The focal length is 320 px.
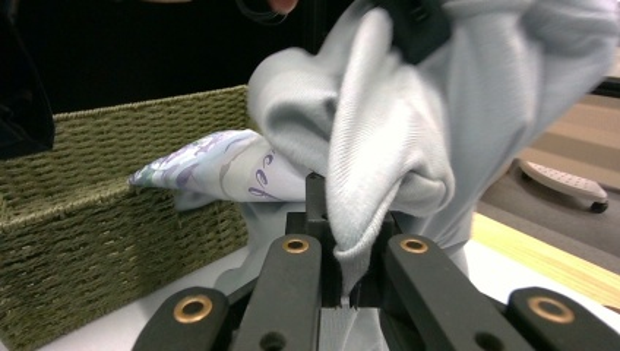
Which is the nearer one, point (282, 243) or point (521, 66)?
point (282, 243)

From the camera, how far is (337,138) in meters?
0.08

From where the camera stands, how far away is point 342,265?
0.08 meters

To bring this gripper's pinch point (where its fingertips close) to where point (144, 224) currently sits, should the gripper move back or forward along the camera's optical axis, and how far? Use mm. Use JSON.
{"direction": "forward", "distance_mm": 173}

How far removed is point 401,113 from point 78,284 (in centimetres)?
30.7

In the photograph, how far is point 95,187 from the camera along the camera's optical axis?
0.48 metres

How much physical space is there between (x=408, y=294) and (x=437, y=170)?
0.05 m

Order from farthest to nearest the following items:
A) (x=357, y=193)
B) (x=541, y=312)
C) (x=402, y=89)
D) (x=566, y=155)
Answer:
(x=566, y=155)
(x=402, y=89)
(x=357, y=193)
(x=541, y=312)

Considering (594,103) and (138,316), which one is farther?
(594,103)

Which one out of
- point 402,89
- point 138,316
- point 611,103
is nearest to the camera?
point 402,89

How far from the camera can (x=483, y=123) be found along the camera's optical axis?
13.5 cm

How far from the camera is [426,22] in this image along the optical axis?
0.13 m

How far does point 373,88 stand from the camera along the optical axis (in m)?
0.10

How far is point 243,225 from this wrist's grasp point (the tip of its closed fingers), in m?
0.27

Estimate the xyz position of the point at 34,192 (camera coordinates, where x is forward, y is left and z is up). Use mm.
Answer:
(432, 377, -24)

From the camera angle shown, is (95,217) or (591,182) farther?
(591,182)

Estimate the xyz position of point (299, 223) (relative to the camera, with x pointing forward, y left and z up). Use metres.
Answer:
(0.093, 0.003, -0.014)

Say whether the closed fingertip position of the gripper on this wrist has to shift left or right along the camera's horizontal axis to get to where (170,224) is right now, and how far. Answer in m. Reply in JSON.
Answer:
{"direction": "left", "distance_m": 0.141}

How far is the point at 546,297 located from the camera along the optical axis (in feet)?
0.18

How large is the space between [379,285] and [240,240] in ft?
1.01

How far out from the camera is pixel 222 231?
0.35 metres

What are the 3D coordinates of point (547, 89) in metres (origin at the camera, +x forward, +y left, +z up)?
(0.131, -0.099, 0.036)

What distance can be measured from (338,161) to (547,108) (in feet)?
0.34

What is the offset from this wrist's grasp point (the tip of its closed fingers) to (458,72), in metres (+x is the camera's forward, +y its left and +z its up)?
(0.020, -0.054, 0.050)

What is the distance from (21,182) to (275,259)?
516 mm

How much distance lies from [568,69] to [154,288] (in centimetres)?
35.7

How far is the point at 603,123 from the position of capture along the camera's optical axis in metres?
1.04
